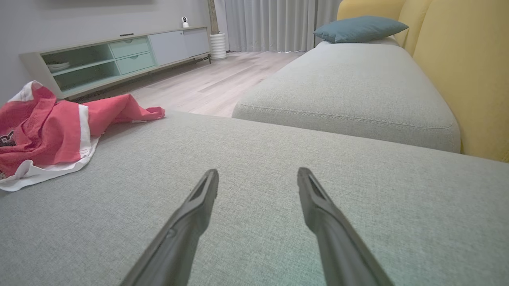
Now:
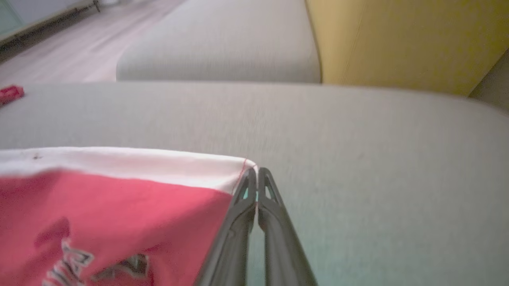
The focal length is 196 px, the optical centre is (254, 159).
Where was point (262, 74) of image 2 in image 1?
[392, 134]
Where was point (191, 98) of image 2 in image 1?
[338, 150]
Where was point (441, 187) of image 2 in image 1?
out of view
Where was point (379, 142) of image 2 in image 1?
out of view
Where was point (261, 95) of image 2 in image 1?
[431, 162]
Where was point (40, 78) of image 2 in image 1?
[158, 106]
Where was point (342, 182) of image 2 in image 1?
out of view
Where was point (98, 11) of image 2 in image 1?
[209, 62]
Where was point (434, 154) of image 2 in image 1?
out of view
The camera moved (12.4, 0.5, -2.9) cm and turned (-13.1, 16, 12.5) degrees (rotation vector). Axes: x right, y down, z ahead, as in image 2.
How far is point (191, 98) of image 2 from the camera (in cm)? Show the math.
Match in image 1: (338, 150)
Lens distortion: small
Without the rotation = (338, 150) rotated by (13.1, -16, -12.5) degrees = (273, 94)
Parallax in x = 273 - 191 = 82 px
Pixels from centre = 273 - 254 = 19 px
Depth = (focal length · move right - pixels from centre · move ahead) / parallax = (196 · 12.4 - 19 · (-2.9)) / 82 = (2430.4 - (-55.1)) / 82 = 2485.5 / 82 = 30.3 cm
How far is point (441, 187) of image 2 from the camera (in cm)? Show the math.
Match in image 1: out of view, so can't triangulate
Depth ≈ 18.4 cm
